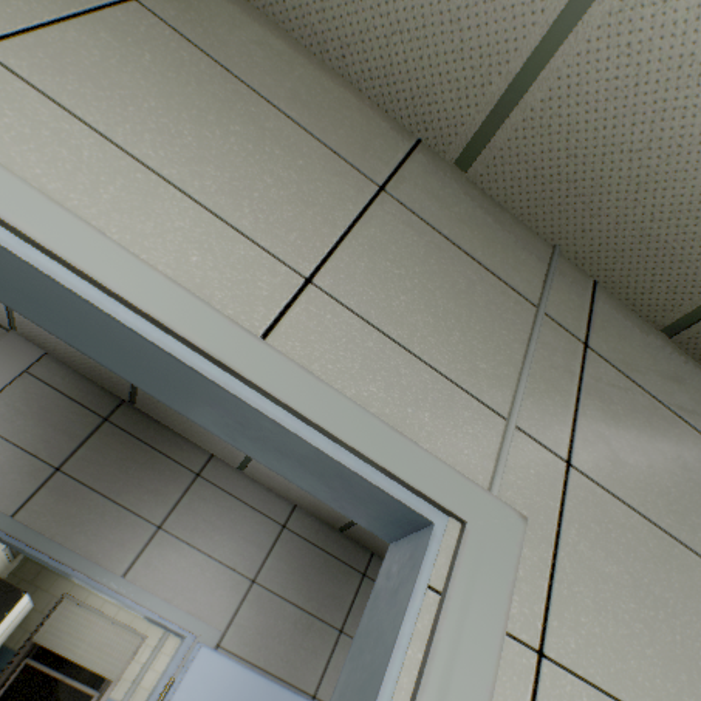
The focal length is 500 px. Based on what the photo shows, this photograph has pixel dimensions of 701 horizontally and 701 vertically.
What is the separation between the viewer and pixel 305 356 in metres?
1.08

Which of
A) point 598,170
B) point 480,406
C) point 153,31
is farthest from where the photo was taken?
point 598,170

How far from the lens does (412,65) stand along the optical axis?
1.63m

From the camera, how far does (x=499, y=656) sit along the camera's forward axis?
87 centimetres

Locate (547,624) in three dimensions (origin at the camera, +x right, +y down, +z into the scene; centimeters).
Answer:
(41, 58, 97)

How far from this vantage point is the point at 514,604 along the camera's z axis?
0.96 m

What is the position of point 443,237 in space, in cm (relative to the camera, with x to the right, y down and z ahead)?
(29, -34, 152)

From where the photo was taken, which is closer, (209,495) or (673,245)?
(673,245)

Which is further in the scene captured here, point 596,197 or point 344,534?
point 344,534

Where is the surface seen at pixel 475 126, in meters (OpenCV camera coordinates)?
(0.42, -0.72, 1.66)

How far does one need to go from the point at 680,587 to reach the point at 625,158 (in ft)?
4.12

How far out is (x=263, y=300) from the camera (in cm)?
111

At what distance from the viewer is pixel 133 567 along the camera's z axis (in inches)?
138

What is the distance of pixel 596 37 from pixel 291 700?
3940mm

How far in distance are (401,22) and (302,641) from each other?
386 cm

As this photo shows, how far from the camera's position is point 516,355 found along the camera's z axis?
1384 mm

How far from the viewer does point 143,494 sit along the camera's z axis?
12.4 feet

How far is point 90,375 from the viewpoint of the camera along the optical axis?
404cm

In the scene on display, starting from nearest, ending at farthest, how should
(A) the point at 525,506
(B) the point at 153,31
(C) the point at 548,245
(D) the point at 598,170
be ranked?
(A) the point at 525,506 → (B) the point at 153,31 → (D) the point at 598,170 → (C) the point at 548,245

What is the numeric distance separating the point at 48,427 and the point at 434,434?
3.61 metres

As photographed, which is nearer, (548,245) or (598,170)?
(598,170)

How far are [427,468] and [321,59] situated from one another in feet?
4.66

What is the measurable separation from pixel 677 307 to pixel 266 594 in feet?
11.2
